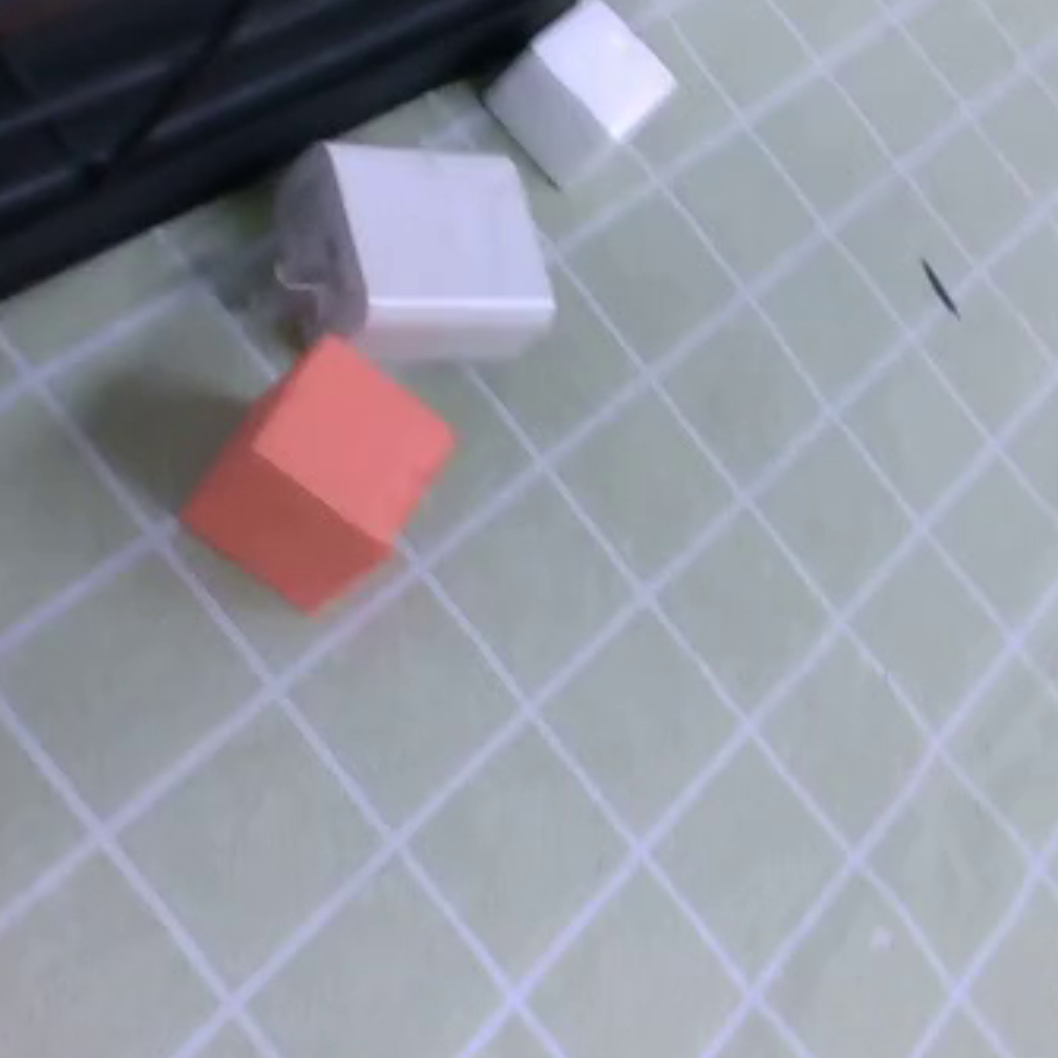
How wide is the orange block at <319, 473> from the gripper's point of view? 1.4 inches
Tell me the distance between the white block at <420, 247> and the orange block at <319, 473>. 2.7 inches
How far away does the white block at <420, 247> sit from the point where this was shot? 16.3 inches
